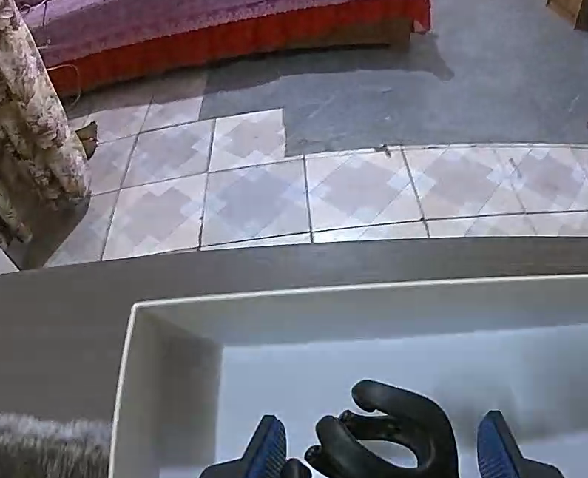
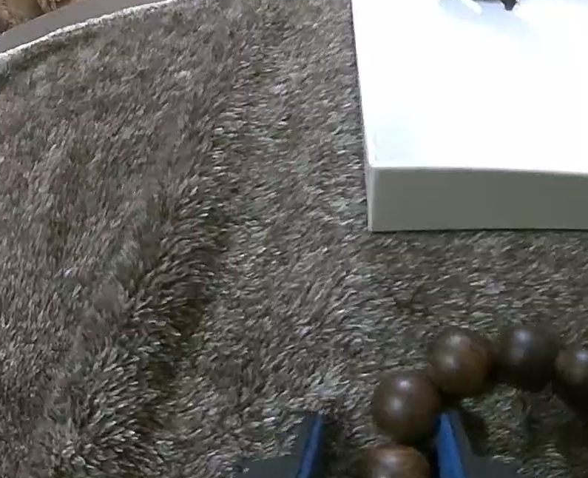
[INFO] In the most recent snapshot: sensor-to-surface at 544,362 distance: 0.1 meters.
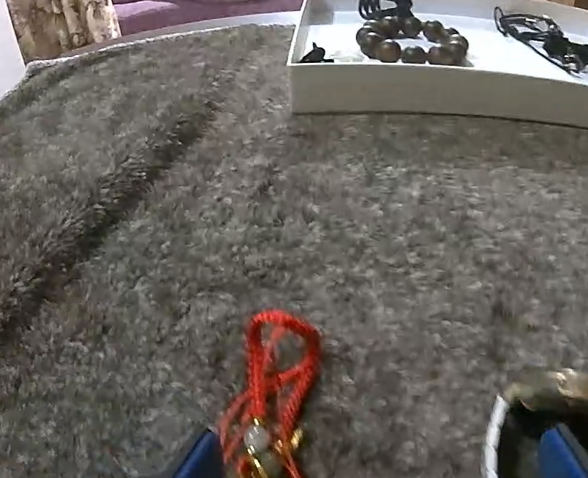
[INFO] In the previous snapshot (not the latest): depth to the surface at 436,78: 0.2 meters.
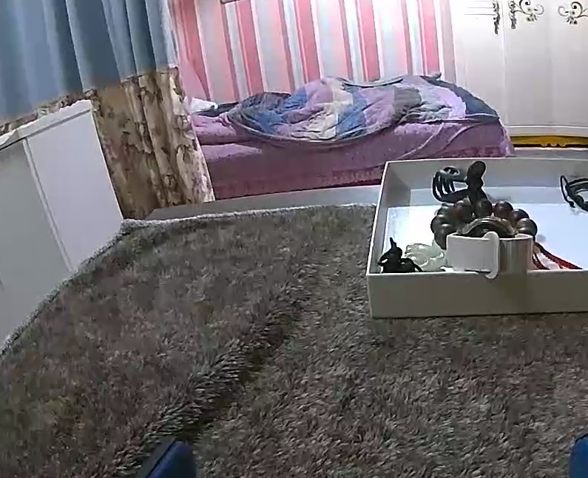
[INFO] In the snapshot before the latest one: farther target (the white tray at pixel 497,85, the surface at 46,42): The surface at 46,42.
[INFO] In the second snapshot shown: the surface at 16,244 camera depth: 0.2 meters.
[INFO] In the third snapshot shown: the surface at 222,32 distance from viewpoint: 0.4 meters.
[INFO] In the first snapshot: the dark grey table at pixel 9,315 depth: 0.2 meters.
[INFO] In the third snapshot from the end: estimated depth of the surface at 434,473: 0.1 meters.
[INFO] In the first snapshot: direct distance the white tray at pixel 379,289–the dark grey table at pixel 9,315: 0.2 meters.
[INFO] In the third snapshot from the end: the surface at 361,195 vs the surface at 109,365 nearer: The surface at 109,365.
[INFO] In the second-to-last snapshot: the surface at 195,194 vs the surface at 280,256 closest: The surface at 280,256.
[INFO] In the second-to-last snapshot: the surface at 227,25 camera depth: 0.5 meters.
